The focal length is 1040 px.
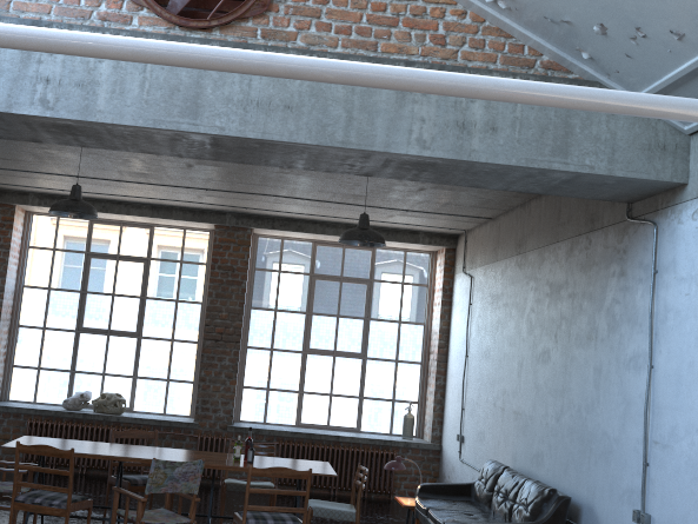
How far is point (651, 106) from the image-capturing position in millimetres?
4045

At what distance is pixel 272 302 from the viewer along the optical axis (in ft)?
53.0

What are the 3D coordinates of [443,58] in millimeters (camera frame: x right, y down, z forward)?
(671, -1451, 7384)

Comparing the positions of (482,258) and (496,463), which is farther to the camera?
(482,258)

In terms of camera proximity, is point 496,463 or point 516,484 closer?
point 516,484

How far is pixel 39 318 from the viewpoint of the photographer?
51.8 feet

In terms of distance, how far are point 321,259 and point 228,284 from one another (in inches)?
66.1

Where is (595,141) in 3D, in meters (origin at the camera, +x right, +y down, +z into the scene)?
(1.73, -0.84, 7.34)

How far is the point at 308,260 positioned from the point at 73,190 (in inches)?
242

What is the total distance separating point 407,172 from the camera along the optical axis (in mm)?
7923

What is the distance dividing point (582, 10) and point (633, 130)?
3.86ft

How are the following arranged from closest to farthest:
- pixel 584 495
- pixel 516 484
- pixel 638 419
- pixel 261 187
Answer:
pixel 638 419 < pixel 584 495 < pixel 516 484 < pixel 261 187

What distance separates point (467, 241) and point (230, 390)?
4.04 metres

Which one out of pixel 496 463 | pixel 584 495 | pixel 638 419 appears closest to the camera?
pixel 638 419

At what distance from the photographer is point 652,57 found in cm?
664

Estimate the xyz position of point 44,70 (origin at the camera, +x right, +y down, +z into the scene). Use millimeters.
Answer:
(-2078, -1306, 6996)

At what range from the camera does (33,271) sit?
15.8m

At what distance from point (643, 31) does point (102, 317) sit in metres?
11.2

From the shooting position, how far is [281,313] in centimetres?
1615

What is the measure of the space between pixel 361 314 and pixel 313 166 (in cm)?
839

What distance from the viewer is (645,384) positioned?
7.88 meters

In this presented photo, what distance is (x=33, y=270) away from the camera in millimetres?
15816

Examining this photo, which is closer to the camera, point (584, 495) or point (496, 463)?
point (584, 495)
